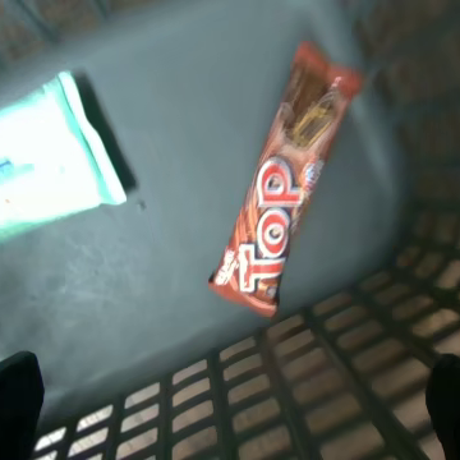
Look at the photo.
How distant is the red chocolate bar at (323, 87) from the gripper fingertips? No need to be exact.
23 centimeters
